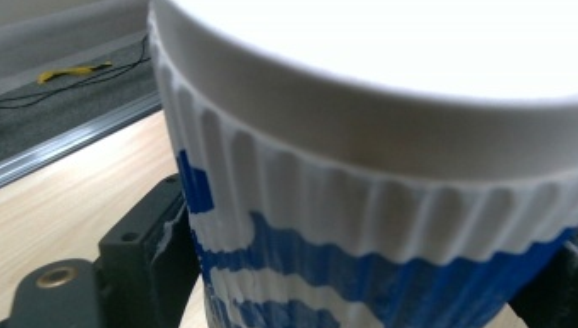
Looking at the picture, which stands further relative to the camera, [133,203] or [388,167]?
[133,203]

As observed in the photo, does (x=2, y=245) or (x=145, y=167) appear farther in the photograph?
(x=145, y=167)

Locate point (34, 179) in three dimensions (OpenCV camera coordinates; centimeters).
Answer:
(-29.0, 1.8, 42.9)

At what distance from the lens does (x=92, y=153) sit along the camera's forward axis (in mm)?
467

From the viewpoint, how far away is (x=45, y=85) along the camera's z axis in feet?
4.935

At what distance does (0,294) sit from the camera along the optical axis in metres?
0.340

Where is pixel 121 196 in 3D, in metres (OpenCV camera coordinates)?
(-0.192, 0.037, 0.430)

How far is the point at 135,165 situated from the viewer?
18.19 inches

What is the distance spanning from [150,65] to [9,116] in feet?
1.912

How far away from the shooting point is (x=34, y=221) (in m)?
0.393

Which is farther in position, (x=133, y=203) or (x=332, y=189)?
(x=133, y=203)

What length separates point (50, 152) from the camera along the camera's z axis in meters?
1.253

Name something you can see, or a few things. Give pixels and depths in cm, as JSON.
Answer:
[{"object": "cup", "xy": [385, 218], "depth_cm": 4.5}]

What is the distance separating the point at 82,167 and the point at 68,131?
1.039m

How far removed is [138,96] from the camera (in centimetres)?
154.4

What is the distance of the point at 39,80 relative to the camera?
1512mm

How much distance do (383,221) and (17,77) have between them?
186.5 centimetres

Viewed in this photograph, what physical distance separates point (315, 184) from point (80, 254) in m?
0.402
